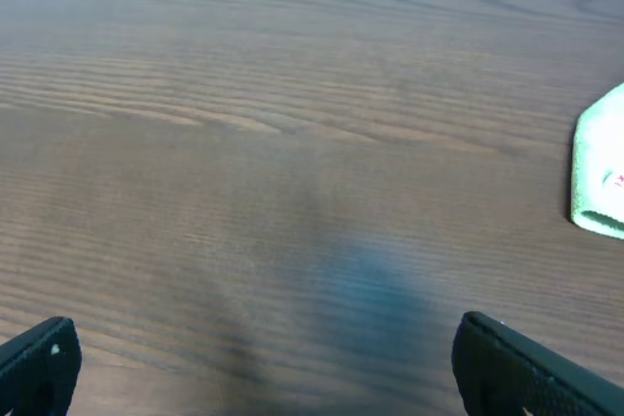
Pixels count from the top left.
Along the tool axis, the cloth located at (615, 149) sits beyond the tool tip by 19.9 cm.
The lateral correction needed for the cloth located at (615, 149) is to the right.
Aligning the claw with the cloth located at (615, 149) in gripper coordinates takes 25.2 cm to the right and 2.8 cm down.
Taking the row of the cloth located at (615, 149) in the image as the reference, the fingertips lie below it.
